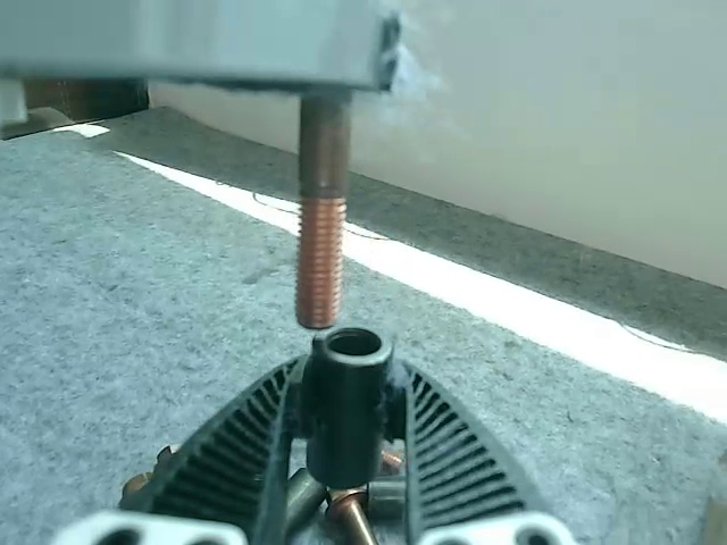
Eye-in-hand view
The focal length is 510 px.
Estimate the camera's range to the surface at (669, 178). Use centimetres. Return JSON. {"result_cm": 40.7}
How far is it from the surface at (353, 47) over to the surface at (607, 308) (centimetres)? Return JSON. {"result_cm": 35.1}
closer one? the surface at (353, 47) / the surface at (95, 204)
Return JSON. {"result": "surface at (353, 47)"}
